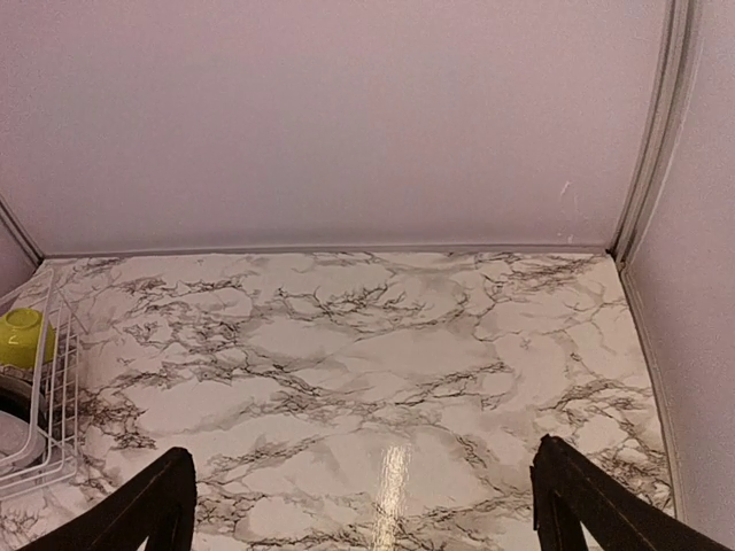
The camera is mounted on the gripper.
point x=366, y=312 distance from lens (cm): 48.4
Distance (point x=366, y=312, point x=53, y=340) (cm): 46.6
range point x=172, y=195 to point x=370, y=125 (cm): 33.2
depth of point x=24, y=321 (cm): 43.2
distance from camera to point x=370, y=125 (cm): 44.8
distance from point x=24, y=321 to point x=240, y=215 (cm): 37.6
